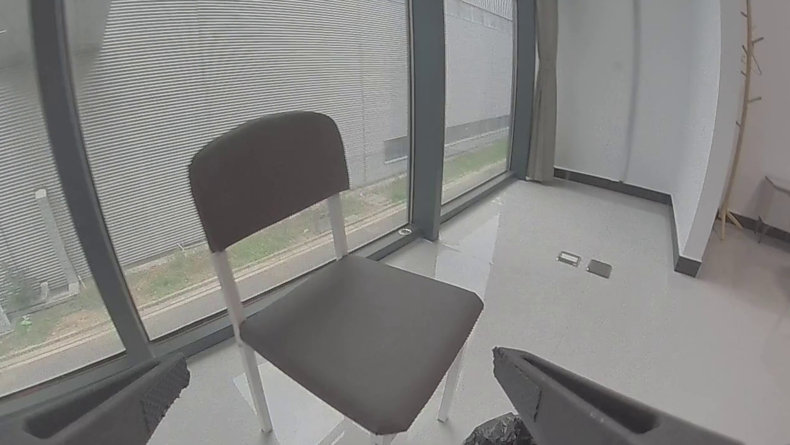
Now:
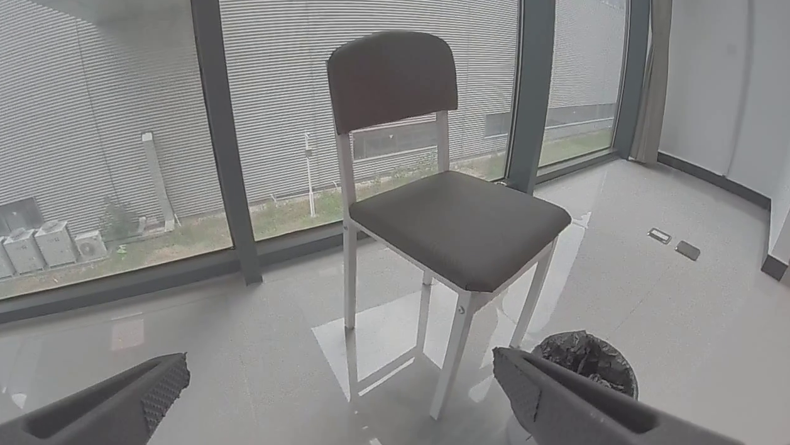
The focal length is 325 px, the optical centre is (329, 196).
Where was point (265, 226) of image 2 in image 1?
[159, 320]
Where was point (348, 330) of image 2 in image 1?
[265, 433]
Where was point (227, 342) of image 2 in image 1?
out of view
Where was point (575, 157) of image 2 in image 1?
[475, 188]
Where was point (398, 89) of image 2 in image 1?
[278, 185]
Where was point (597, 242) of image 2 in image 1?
[509, 277]
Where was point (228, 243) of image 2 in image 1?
[122, 345]
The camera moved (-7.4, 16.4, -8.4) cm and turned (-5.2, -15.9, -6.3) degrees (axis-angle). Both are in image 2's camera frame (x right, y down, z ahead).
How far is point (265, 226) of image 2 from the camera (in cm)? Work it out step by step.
In image 1: (159, 320)
Lens distortion: too large to triangulate
Depth by eye ≈ 126.2 cm
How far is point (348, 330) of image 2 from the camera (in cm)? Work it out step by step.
In image 1: (265, 433)
Lens distortion: too large to triangulate
Depth by eye ≈ 93.8 cm
